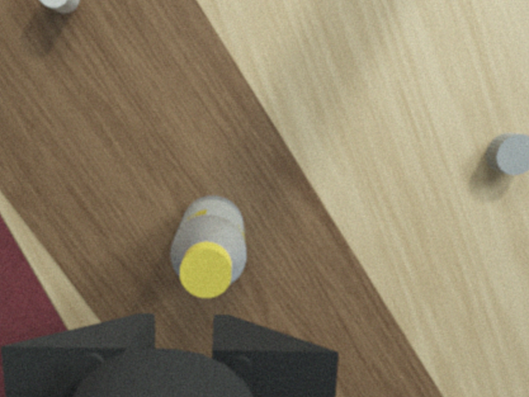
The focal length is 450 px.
What depth does the camera see the bottle located at (209,246) at, in cm?
=> roughly 25.8 cm
how far away is the point at (213,68) from the camera in this shot
Report lengths in cm.
=> roughly 33.5 cm
So how far away from us is the point at (392,351) in this picture, in cm?
=> roughly 39.4 cm
How far from the camera would you say the point at (447,330) is, in cm?
=> roughly 39.4 cm
